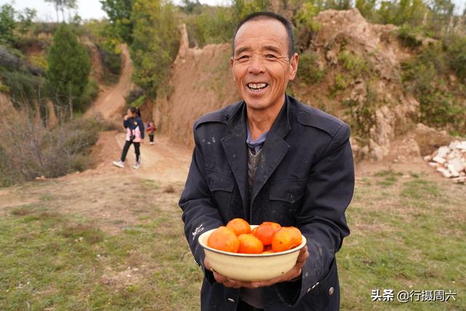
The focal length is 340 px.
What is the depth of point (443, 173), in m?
8.50
